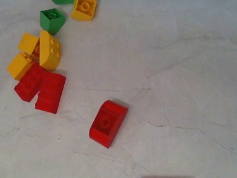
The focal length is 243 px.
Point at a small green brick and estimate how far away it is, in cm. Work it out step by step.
Location: (51, 20)
Endpoints: (42, 28), (59, 11)
Size in pixels = √((59 - 42)² + (28 - 11)²) = 24 px
Actual size ≈ 4.3 cm
Distance from the camera = focal length · actual size / size in pixels = 243 · 4.3 / 24 = 43.5 cm
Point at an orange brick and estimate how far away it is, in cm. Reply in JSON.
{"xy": [83, 6], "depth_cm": 39.9}
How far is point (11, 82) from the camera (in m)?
0.457
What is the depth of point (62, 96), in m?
0.400
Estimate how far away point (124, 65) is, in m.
0.361
